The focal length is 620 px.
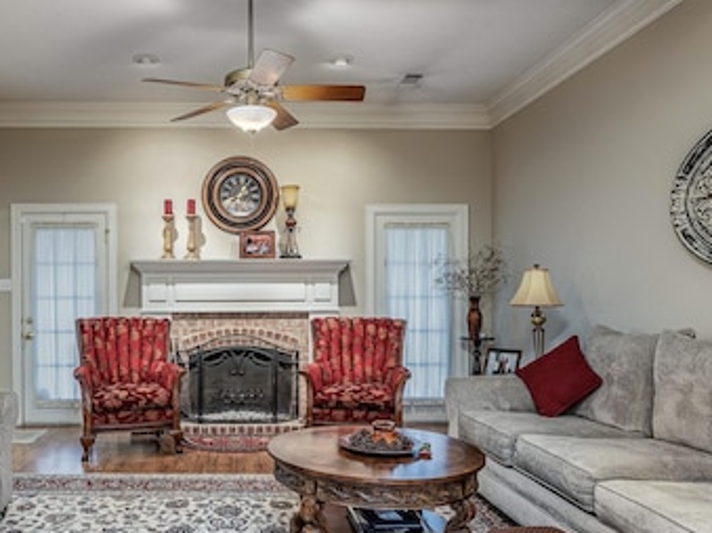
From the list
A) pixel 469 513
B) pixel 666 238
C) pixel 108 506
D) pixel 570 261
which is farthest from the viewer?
pixel 570 261

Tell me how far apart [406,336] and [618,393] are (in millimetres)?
2631

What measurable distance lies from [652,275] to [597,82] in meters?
1.45

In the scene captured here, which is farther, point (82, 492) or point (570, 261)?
point (570, 261)

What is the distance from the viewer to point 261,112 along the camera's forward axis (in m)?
3.55

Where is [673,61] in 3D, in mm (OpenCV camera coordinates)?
(1721, -1126, 3963)

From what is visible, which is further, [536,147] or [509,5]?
[536,147]

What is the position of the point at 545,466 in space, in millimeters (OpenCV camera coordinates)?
(842, 930, 3002)

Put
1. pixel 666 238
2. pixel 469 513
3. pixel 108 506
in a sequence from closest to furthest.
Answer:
pixel 469 513 → pixel 108 506 → pixel 666 238

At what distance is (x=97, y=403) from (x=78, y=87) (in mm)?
2688

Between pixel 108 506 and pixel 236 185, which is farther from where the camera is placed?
pixel 236 185

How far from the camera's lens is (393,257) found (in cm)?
613

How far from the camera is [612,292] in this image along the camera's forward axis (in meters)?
4.48

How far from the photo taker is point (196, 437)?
5.03m

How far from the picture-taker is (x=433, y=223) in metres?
6.24

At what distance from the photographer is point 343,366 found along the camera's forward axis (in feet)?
17.2

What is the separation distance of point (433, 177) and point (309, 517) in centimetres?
425

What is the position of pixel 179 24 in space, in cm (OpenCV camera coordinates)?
(-116, -157, 403)

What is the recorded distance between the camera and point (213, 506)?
11.0ft

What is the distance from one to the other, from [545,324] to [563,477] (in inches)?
99.0

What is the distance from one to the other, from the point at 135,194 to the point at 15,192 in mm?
1119

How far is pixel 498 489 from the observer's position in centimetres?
349

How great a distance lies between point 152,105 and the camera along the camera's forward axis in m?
5.60
